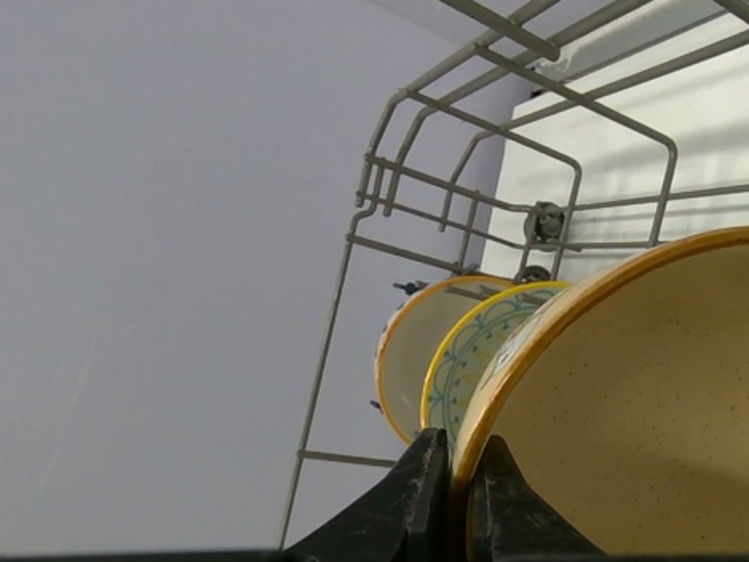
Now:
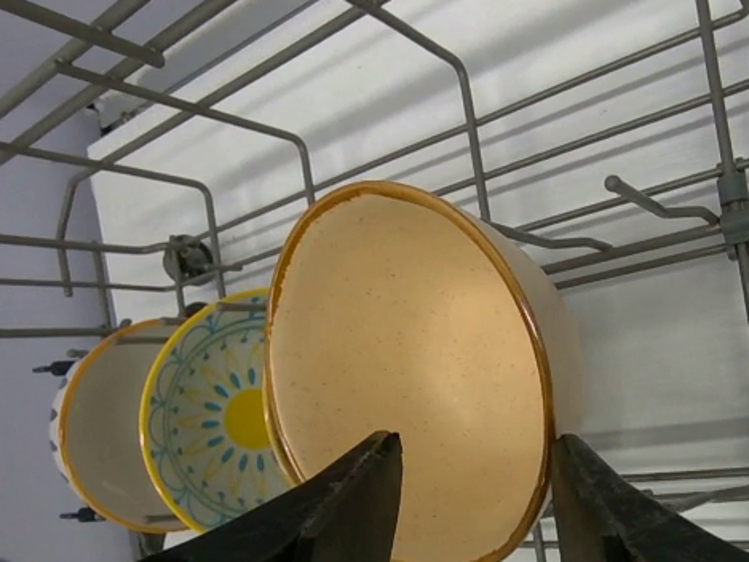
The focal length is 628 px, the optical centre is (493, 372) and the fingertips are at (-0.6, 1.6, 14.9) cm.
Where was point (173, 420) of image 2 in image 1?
[458, 373]
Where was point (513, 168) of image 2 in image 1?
out of view
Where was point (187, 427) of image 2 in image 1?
[468, 381]
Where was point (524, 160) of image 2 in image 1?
out of view
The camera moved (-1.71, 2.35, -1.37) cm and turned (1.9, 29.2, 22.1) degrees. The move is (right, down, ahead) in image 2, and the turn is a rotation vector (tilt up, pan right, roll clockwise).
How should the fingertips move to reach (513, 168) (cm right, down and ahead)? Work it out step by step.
Match in image 1: out of view, so can't triangulate
Estimated depth ≈ 29.6 cm
Right of the camera = (x − centre x) × depth / focal length = (513 − 493) × 29.6 / 628 = 0.9 cm
Down from the camera = (y − centre y) × depth / focal length = (168 − 372) × 29.6 / 628 = -9.6 cm
From the fingertips = (right, down, depth) − fingertips = (0.9, -9.6, 29.6) − (-0.6, 1.6, 14.9) = (1.5, -11.2, 14.7) cm
Would the fingertips close on that exact spot? no
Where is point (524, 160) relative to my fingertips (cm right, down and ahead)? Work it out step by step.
Match in image 1: out of view, so can't triangulate
Estimated depth ≈ 29.4 cm
Right of the camera = (x − centre x) × depth / focal length = (524 − 493) × 29.4 / 628 = 1.5 cm
Down from the camera = (y − centre y) × depth / focal length = (160 − 372) × 29.4 / 628 = -9.9 cm
From the fingertips = (right, down, depth) − fingertips = (1.5, -9.9, 29.4) − (-0.6, 1.6, 14.9) = (2.1, -11.5, 14.5) cm
Would the fingertips close on that exact spot? no
